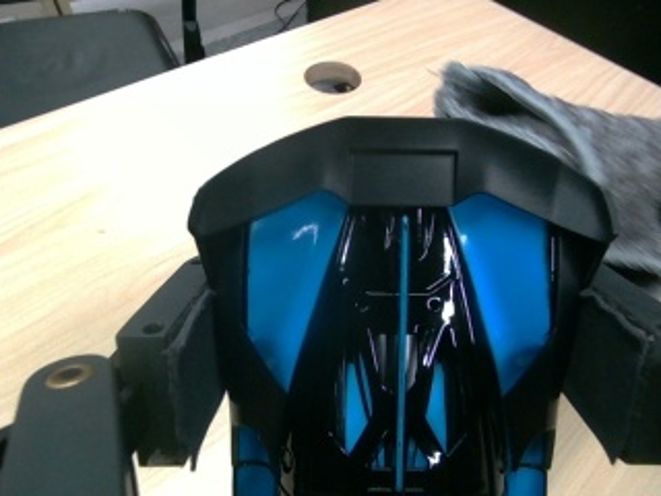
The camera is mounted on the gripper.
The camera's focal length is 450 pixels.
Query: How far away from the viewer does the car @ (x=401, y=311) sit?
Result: About 7.2 cm.
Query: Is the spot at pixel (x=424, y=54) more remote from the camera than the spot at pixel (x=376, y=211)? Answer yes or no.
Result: Yes.
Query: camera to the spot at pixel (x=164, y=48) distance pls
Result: About 84.0 cm.
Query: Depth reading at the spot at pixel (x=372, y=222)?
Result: About 7.2 cm.
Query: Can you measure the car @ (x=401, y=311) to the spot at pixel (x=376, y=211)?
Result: About 1.6 cm.
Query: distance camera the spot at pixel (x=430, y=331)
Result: About 7.1 cm.
